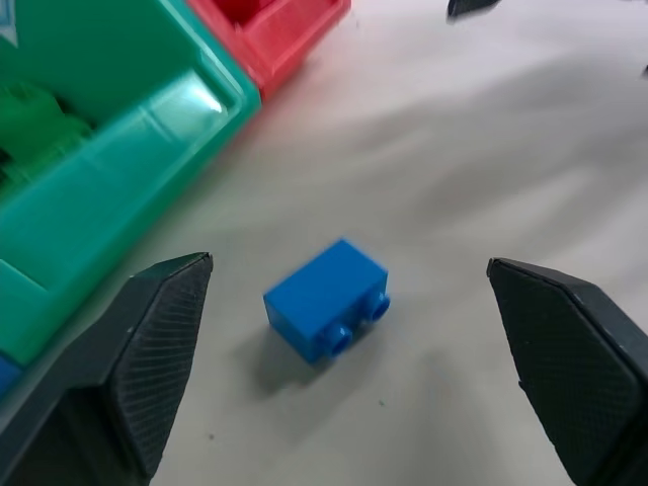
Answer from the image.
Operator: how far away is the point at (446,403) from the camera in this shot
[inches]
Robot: approx. 4.1 inches
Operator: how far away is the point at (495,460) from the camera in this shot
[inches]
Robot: approx. 3.6 inches
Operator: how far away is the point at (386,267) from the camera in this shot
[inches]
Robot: approx. 5.4 inches
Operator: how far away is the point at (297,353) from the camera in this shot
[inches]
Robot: approx. 4.6 inches
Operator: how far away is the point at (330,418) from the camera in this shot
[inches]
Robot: approx. 4.1 inches
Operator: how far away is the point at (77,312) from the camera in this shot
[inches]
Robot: approx. 5.1 inches
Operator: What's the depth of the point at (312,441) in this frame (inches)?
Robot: approx. 3.9 inches
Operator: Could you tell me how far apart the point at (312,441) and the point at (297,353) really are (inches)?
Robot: approx. 1.0 inches
